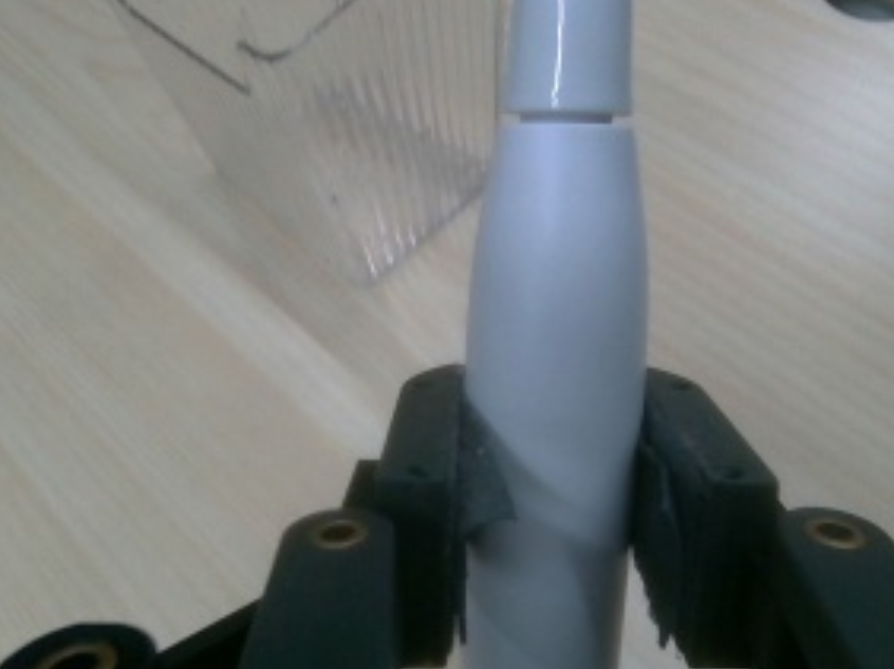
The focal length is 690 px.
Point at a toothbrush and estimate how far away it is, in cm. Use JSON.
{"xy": [553, 375], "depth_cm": 8.3}
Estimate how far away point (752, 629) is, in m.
0.074
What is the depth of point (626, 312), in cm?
8.4
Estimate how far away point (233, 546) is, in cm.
22.2
